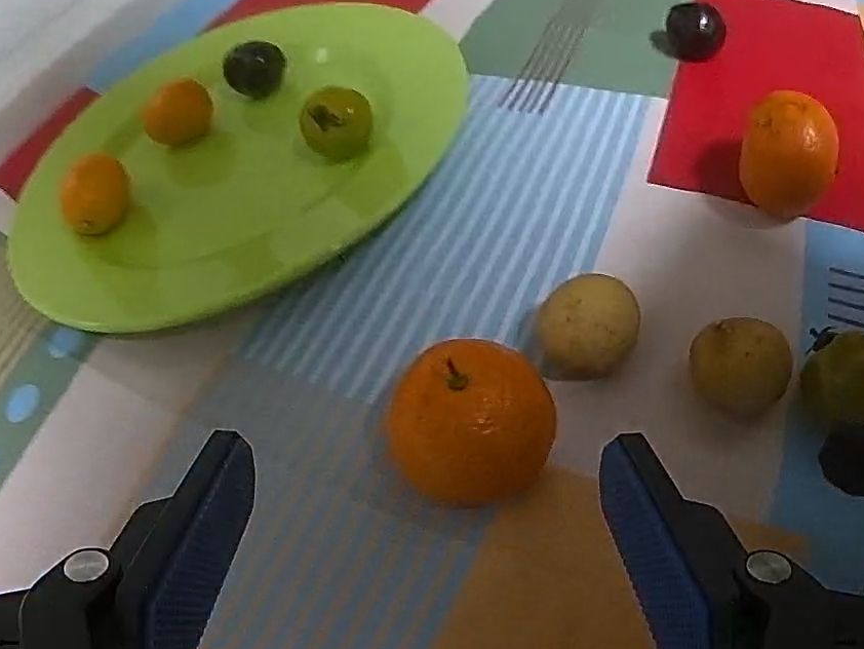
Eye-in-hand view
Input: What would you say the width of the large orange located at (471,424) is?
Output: The breadth of the large orange located at (471,424) is about 4 centimeters.
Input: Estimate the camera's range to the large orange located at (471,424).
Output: In camera coordinates, the large orange located at (471,424) has a depth of 13 centimeters.
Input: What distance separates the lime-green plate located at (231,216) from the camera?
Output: The lime-green plate located at (231,216) has a depth from the camera of 24 centimeters.
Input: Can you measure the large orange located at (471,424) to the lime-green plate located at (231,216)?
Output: The large orange located at (471,424) and the lime-green plate located at (231,216) sit about 15 centimeters from each other.
